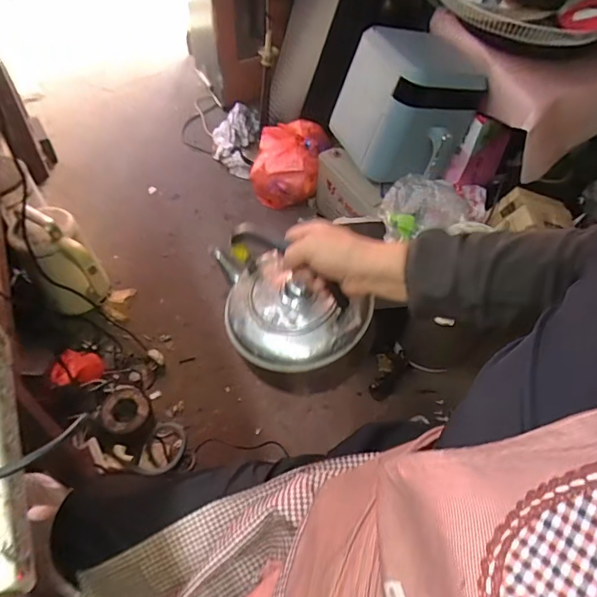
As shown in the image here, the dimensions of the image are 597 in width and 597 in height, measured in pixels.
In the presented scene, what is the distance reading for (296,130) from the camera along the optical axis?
151.5 centimetres

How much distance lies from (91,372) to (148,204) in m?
0.724

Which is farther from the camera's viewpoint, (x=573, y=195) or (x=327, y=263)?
(x=573, y=195)

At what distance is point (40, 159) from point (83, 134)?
179 mm

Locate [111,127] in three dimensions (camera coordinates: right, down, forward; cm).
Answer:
(-70.0, -64.2, 176.0)

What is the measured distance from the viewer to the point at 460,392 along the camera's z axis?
4.060ft

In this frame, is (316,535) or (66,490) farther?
(66,490)

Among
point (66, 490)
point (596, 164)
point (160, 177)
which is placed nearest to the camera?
point (66, 490)

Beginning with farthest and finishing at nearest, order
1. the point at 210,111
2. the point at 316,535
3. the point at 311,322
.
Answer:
the point at 210,111
the point at 311,322
the point at 316,535

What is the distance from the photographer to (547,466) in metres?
0.196

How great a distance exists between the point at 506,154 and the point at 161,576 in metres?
1.352

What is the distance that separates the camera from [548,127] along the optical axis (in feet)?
3.637

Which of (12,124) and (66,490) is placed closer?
(66,490)

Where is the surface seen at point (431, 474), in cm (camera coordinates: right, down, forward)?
(7.0, 9.3, 24.8)

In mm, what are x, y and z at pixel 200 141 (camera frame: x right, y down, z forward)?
(-370, -595, 1781)

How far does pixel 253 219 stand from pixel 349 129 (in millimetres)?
499

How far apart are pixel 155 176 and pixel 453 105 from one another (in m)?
1.015

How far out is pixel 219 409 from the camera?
46.82 inches

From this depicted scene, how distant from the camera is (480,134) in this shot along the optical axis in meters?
1.312

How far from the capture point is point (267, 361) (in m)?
0.680

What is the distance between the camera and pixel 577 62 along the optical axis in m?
1.202

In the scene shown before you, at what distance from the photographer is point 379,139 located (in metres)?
1.256

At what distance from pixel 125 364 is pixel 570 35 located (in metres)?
1.353
